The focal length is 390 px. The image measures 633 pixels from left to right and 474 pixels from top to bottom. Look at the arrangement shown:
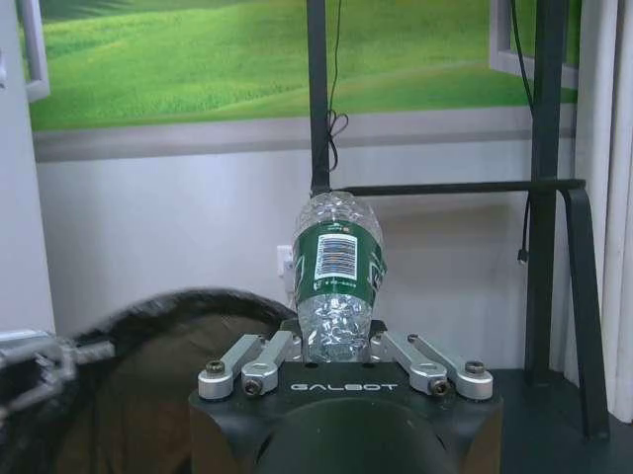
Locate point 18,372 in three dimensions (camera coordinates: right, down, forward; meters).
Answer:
(-0.188, 0.086, 0.246)

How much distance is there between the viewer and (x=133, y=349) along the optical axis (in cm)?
33.1

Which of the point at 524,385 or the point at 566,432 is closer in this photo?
the point at 566,432

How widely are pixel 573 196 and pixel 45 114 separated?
132.2cm

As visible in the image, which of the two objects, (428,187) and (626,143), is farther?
(626,143)

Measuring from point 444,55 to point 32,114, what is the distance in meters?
1.120

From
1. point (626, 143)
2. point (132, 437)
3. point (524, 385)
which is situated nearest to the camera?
point (132, 437)

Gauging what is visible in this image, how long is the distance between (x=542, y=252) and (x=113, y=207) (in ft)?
3.687

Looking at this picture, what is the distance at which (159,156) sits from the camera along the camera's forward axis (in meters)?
1.059

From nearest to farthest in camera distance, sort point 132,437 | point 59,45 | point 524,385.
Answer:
point 132,437, point 524,385, point 59,45

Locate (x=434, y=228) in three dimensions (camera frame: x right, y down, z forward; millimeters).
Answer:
(329, -30, 1033)

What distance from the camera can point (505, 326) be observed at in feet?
3.458

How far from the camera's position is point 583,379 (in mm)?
756

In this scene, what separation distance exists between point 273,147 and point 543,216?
0.686 m

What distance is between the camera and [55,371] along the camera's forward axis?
26.1cm

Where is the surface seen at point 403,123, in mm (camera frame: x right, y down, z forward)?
(238, -303, 1004)

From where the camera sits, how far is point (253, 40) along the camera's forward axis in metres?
1.001

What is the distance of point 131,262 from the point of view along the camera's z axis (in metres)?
1.105

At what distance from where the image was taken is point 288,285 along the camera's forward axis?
1.043 m

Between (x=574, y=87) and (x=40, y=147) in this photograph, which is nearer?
(x=574, y=87)

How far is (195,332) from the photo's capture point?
34.4 cm

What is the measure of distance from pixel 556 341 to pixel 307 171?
788 millimetres

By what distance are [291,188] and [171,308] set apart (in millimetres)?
741
